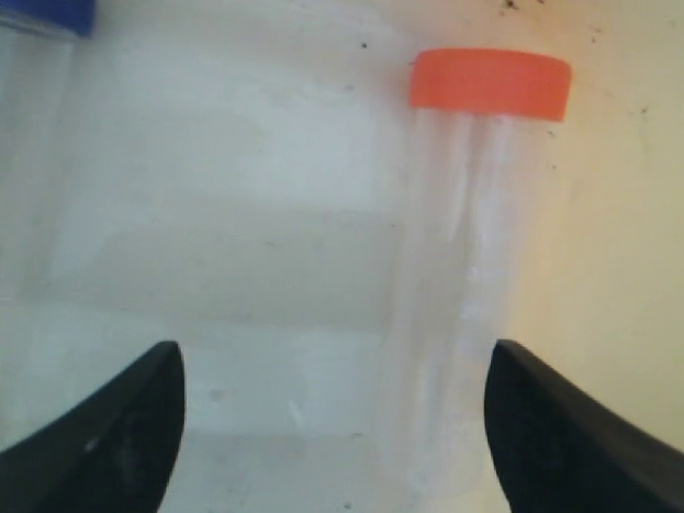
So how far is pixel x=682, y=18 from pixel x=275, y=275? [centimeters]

~13 centimeters

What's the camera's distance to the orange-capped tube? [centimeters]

~15 centimeters

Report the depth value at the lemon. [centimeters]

not in the image

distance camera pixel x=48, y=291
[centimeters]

~13 centimeters

